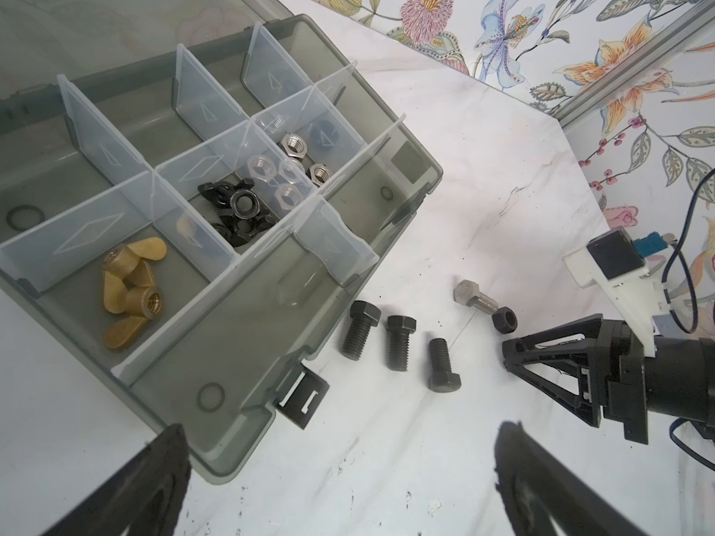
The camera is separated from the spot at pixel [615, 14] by 57.5cm.
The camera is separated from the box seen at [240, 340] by 20.7cm.
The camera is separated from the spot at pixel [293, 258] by 25.0cm.
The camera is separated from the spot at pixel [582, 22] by 57.9cm.
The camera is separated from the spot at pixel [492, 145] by 50.8cm.
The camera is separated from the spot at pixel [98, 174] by 19.6cm.
